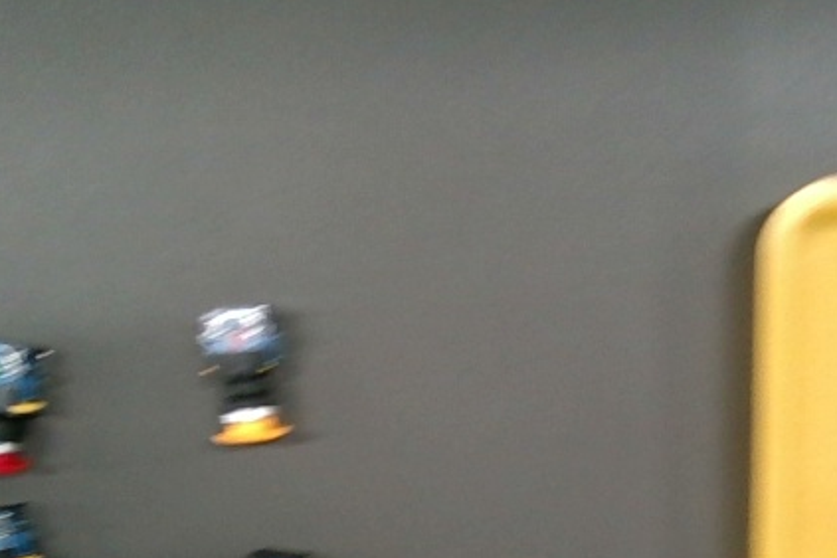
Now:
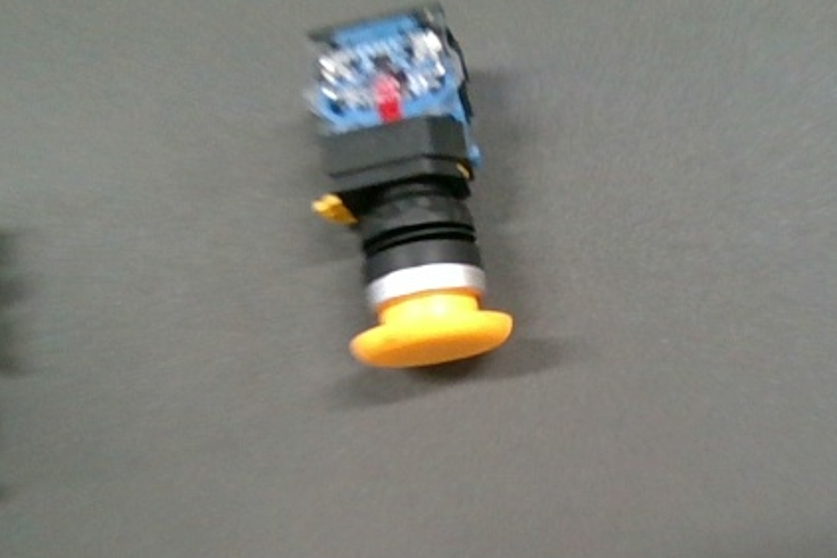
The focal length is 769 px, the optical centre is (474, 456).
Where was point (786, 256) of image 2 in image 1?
[407, 409]
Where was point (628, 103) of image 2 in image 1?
[346, 335]
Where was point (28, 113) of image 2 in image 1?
[73, 300]
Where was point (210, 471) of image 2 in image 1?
[152, 471]
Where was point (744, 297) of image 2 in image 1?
[388, 424]
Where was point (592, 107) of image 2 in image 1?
[331, 335]
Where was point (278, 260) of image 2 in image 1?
[188, 382]
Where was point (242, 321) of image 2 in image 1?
[170, 407]
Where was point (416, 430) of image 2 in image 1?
[245, 463]
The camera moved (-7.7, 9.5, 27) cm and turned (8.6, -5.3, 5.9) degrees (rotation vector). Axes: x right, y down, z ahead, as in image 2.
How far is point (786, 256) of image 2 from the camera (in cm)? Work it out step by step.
Same point in image 1: (407, 409)
Lens distortion: small
Without the rotation = (407, 409) rotated by (-8.6, 5.3, -5.9) degrees = (480, 528)
Shift in x = 480 - 786 = -306 px
Pixels from centre = 480 - 474 = 6 px
Depth = (focal length · move right - pixels from centre · move ahead) / shift = (769 · (-7.7) - 6 · 27) / (-306) = (-5921.3 - 162) / (-306) = -6083.3 / (-306) = 19.9 cm
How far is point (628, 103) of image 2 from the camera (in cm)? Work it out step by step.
Same point in image 1: (346, 335)
Lens distortion: small
Without the rotation = (346, 335) rotated by (-8.6, 5.3, -5.9) degrees = (414, 462)
Shift in y = 462 - 103 = 359 px
Pixels from centre = 462 - 456 = 6 px
Depth = (focal length · move down - pixels from centre · move ahead) / shift = (769 · 9.5 - 6 · 27) / 359 = (7305.5 - 162) / 359 = 7143.5 / 359 = 19.9 cm
